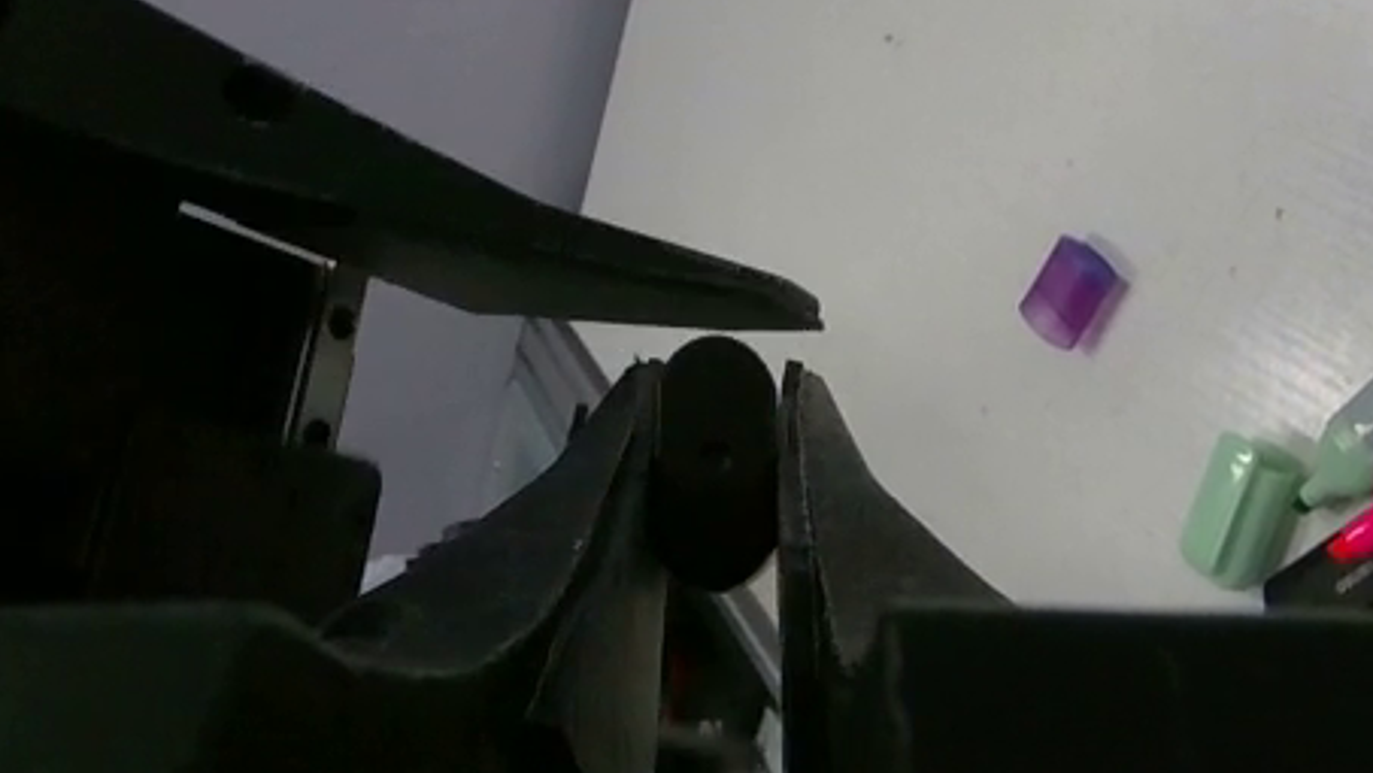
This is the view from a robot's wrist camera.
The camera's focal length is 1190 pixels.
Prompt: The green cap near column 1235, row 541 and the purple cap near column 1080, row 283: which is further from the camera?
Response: The purple cap

